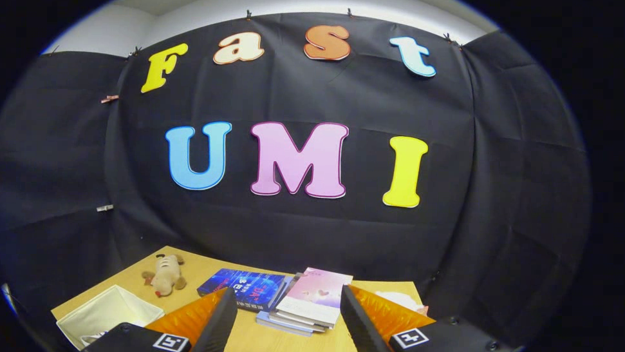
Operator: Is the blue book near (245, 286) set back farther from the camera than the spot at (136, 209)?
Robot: Nope.
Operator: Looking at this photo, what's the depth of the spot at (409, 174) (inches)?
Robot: About 30.4 inches.
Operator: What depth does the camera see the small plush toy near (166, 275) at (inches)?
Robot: About 20.8 inches.
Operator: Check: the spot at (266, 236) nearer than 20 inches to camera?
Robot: Nope.
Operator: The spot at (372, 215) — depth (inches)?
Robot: About 30.9 inches.
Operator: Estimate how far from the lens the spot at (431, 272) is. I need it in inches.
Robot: About 30.7 inches.
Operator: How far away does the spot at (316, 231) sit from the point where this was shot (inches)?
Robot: About 31.6 inches.
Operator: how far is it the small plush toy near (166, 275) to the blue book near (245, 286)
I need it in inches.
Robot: About 12.3 inches.
